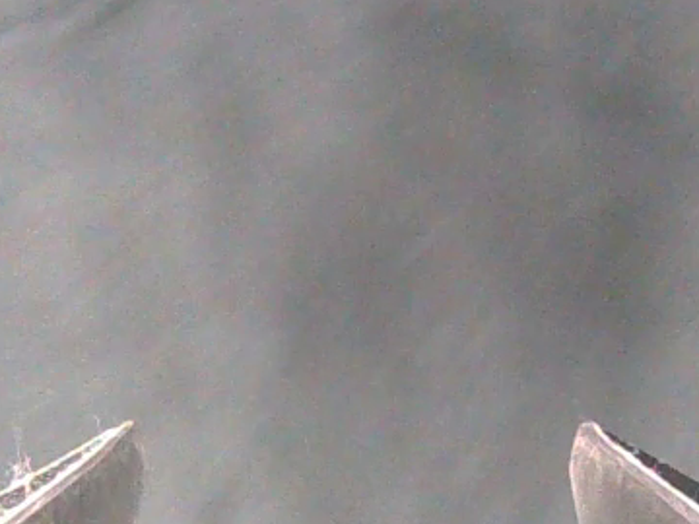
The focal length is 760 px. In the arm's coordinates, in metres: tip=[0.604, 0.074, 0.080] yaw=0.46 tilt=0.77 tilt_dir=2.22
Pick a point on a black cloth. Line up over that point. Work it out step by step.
Black cloth: pixel (358, 185)
Where the gripper would land: (393, 400)
Offset right in the picture ≈ -0.008 m
Offset up in the picture ≈ 0.055 m
Picture right, in the arm's axes = (cos(yaw), sin(yaw)) = (cos(0.46), sin(0.46)) = (0.896, 0.444)
Picture up, in the arm's axes = (-sin(yaw), cos(yaw)) = (-0.444, 0.896)
Move = offset right × picture right + offset up × picture up = -0.008 × (0.896, 0.444) + 0.055 × (-0.444, 0.896) = (-0.032, 0.046) m
Goal = tip + move = (0.604, 0.074) + (-0.032, 0.046) = (0.572, 0.120) m
Length of the move = √((-0.032)² + 0.046²) = 0.056 m
Lined up before the move (within 0.02 m)? 0.056 ≥ 0.02, so no
